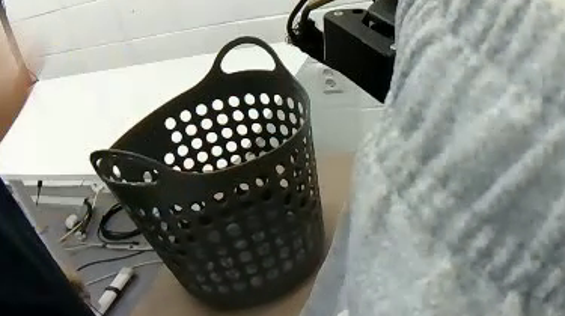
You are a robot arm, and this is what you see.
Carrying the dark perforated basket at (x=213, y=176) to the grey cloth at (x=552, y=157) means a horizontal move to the right in the frame.
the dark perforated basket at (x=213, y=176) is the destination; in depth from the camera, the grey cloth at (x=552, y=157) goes farther
